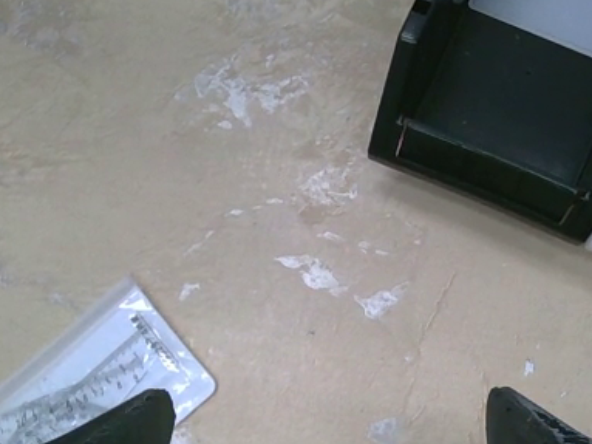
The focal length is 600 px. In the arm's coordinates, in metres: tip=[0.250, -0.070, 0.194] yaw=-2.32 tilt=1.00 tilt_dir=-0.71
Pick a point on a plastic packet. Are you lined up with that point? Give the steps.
Plastic packet: at (121, 350)
Going straight down, the gripper lands at: (360, 403)
Error right in the image: about -0.132 m
Error up in the image: about 0.029 m
Image right, in the arm's axes = (cos(yaw), sin(yaw)) = (cos(-2.32), sin(-2.32)) = (-0.681, -0.732)
Image up, in the arm's axes = (-sin(yaw), cos(yaw)) = (0.732, -0.681)
Move = error right * image right + error up * image up = -0.132 * (-0.681, -0.732) + 0.029 * (0.732, -0.681) = (0.111, 0.077) m
Target = tip + move = (0.250, -0.070) + (0.111, 0.077) = (0.361, 0.007) m
Length of the move = sqrt(0.111^2 + 0.077^2) = 0.135 m
Lined up (within 0.02 m)? 0.135 >= 0.02, so no
